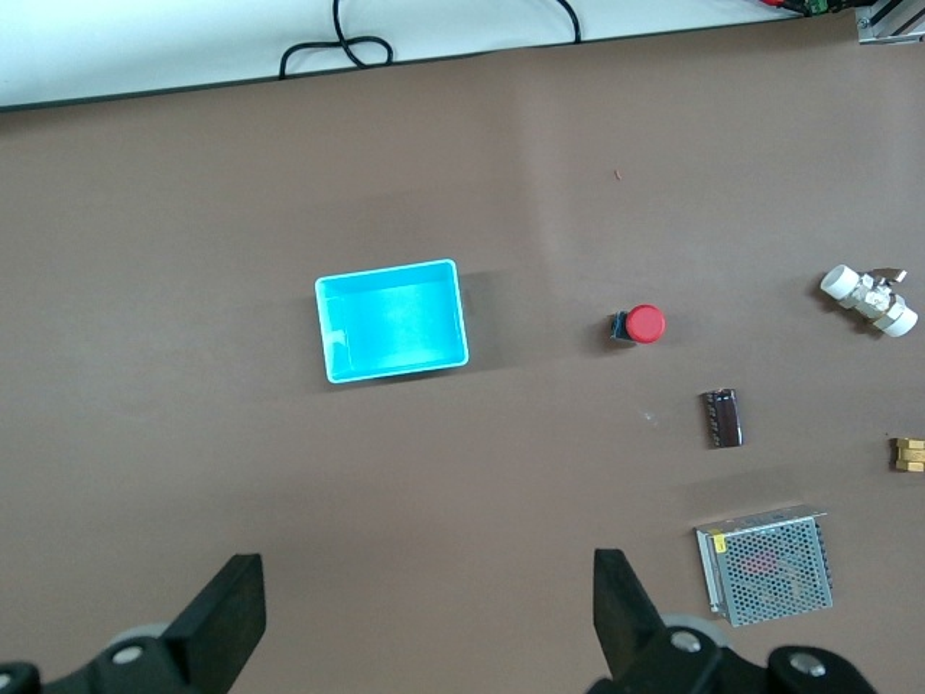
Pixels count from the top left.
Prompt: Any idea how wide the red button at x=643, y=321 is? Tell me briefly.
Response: The red button at x=643, y=321 is roughly 38 millimeters across.

